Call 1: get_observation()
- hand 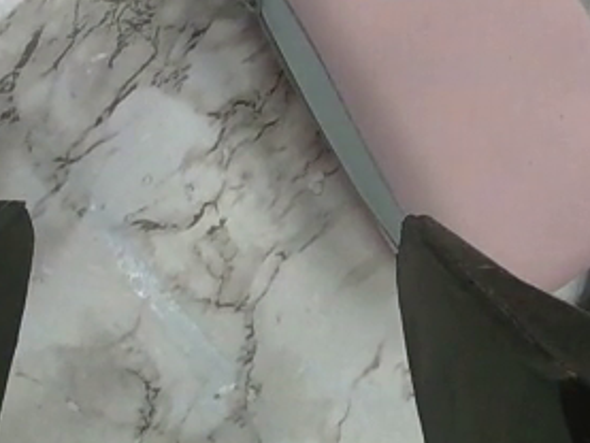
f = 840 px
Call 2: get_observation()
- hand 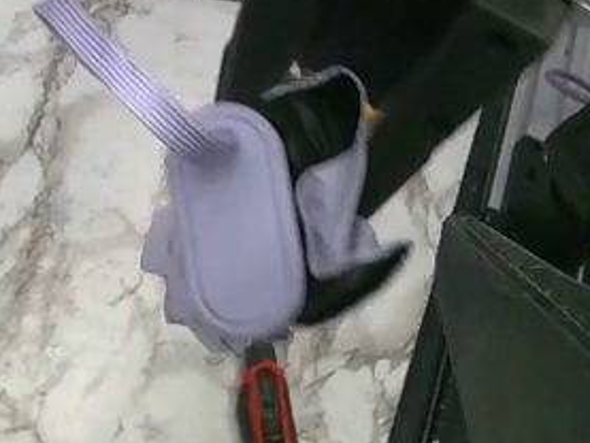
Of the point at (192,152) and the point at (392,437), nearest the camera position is the point at (192,152).
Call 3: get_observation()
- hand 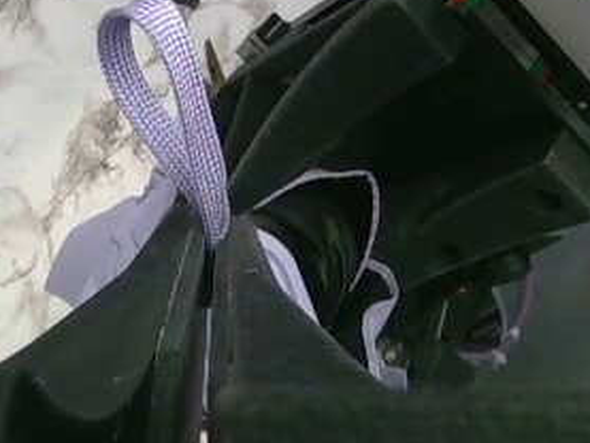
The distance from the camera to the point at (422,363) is 68 cm.
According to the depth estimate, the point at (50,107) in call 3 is 59 cm from the camera.
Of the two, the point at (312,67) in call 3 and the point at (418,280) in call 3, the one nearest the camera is the point at (312,67) in call 3.
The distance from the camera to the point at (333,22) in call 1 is 21 cm.
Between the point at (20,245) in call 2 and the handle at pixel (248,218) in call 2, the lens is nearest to the handle at pixel (248,218) in call 2.
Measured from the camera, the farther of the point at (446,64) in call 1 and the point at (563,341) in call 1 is the point at (446,64) in call 1.
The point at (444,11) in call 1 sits 22 cm from the camera.
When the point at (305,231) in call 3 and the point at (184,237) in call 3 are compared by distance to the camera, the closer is the point at (184,237) in call 3.
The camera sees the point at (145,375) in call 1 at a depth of 24 cm.
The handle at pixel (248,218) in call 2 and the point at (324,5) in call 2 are 7 cm apart.
